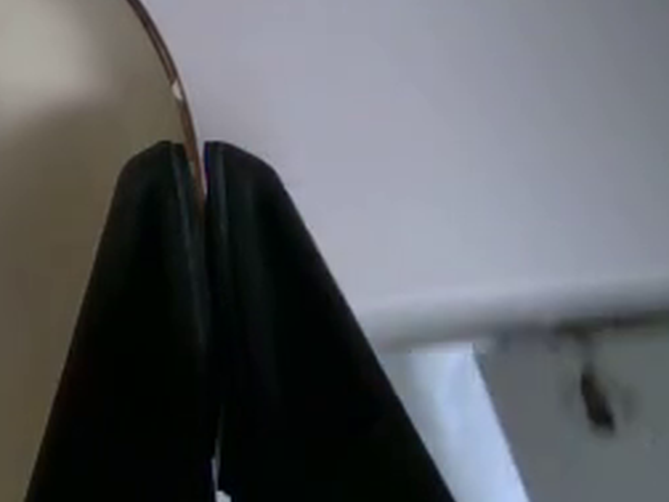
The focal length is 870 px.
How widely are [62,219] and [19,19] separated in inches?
1.49

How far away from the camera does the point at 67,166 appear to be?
0.151 meters

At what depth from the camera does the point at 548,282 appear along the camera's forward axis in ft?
0.621

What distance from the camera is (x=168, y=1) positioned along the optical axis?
7.19 inches

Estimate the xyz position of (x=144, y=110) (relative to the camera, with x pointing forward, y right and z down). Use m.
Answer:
(0.145, -0.032, -0.024)

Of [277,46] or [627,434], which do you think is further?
[627,434]

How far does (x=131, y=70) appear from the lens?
0.145 metres

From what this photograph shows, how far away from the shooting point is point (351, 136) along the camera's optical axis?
0.612 feet

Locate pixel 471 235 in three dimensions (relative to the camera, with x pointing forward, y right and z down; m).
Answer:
(0.188, 0.026, -0.004)

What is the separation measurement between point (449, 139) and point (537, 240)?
0.088ft

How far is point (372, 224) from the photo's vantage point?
0.606ft

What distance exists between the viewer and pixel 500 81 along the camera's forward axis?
194mm

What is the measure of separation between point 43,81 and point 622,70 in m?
0.122

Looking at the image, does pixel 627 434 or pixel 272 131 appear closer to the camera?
pixel 272 131

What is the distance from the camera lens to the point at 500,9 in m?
0.196

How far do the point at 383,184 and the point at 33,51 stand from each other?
0.077 m

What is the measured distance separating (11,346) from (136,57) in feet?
0.188

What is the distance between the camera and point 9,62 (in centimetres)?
15.1

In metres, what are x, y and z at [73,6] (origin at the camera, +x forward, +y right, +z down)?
(0.147, -0.046, -0.044)

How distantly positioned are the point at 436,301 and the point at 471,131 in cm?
3.7
